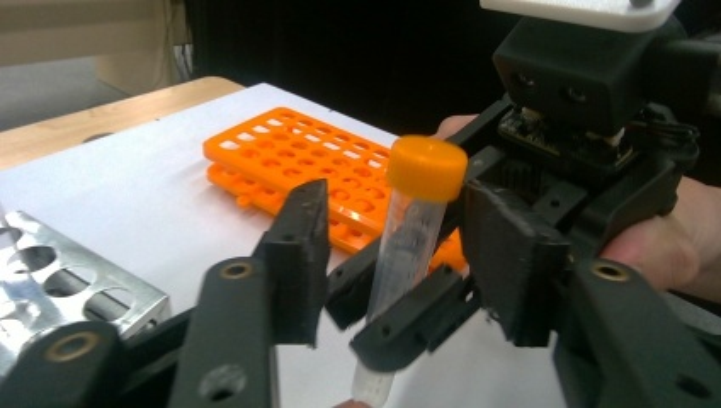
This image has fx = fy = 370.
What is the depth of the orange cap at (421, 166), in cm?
9.9
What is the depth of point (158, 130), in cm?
41.2
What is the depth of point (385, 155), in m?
0.371
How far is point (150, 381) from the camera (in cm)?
6.1
